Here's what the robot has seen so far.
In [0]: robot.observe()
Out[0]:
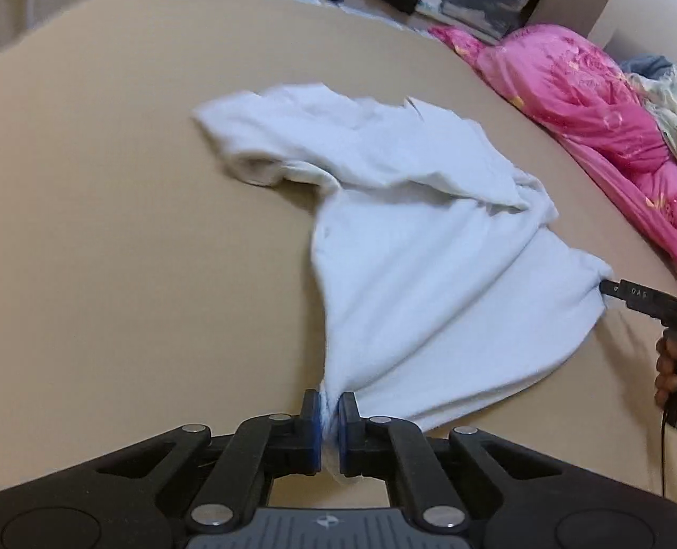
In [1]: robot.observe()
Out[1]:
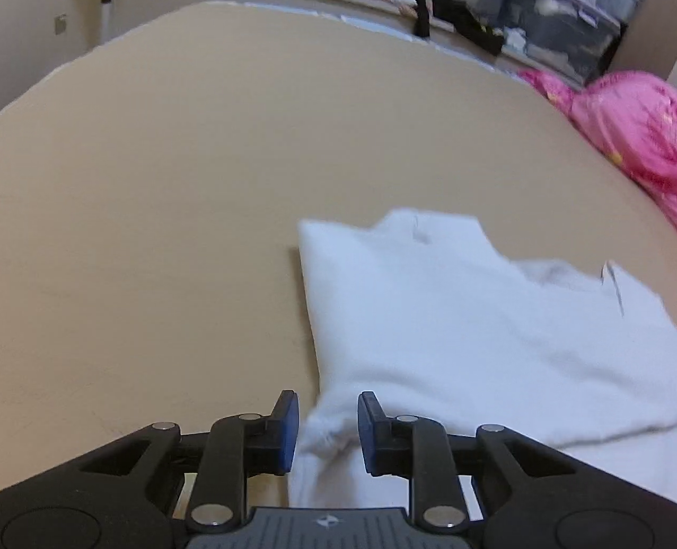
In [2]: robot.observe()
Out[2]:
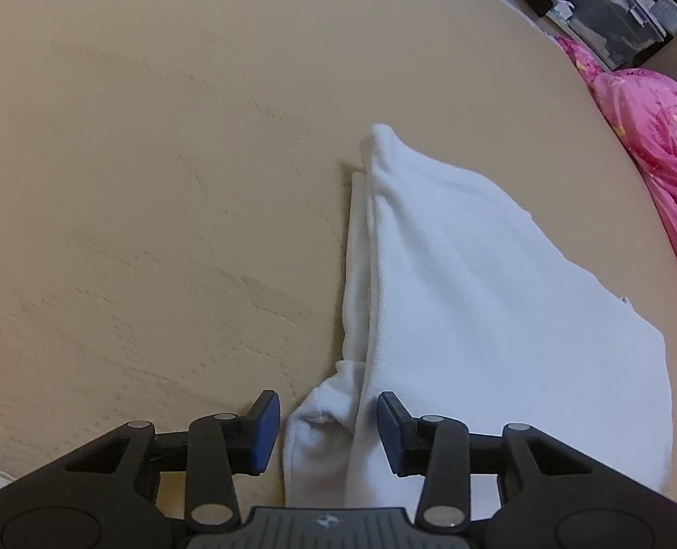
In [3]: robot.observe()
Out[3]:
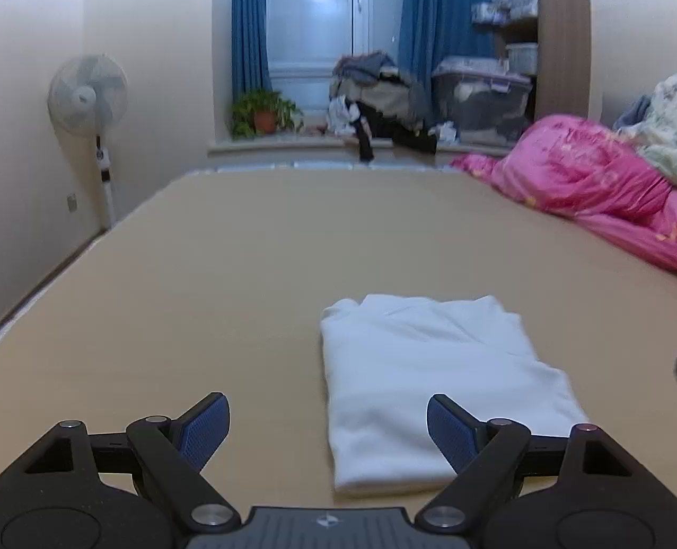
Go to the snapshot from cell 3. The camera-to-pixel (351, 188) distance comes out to 126.4 cm.
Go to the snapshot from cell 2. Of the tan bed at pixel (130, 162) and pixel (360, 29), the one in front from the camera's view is the tan bed at pixel (130, 162).
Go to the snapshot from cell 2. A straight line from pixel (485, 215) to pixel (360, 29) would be 26.6 cm long.
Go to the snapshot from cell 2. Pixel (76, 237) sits 15.8 cm from the camera.
